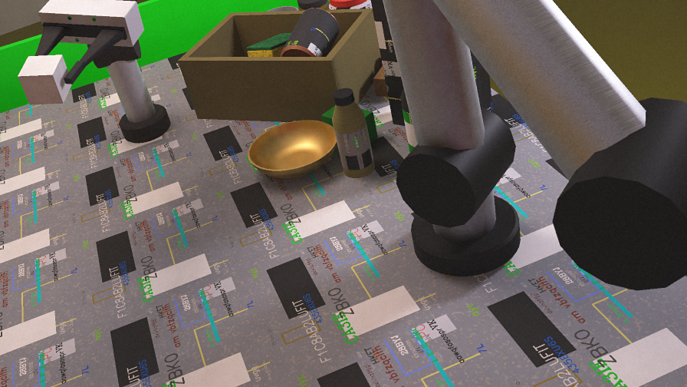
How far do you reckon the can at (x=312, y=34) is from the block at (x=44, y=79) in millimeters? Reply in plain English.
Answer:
~536mm
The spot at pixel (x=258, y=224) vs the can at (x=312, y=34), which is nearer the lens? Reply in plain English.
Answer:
Pretty sure it's the spot at pixel (x=258, y=224).
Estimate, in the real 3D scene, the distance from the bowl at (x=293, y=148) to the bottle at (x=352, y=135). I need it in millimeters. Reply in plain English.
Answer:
Estimated: 170mm.
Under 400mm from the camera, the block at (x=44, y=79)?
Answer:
Nope.
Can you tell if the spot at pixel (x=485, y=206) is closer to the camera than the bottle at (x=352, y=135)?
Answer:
Yep.
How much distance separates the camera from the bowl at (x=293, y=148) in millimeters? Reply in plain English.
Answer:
About 1267mm from the camera.
